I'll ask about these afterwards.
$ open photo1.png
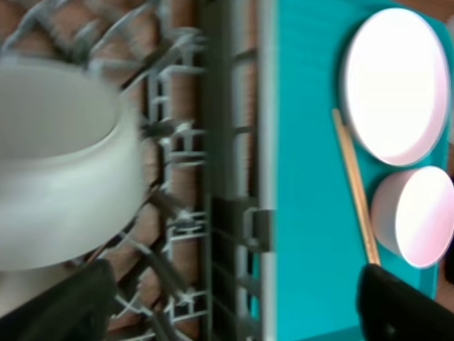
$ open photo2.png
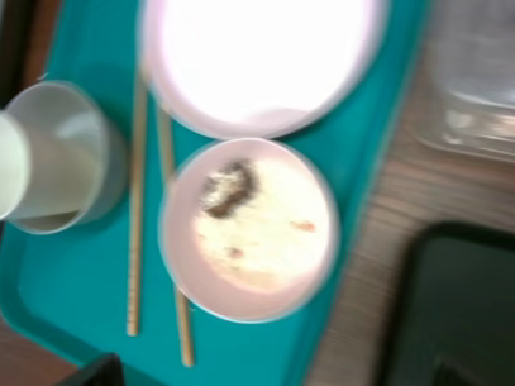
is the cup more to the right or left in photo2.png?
left

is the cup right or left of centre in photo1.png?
right

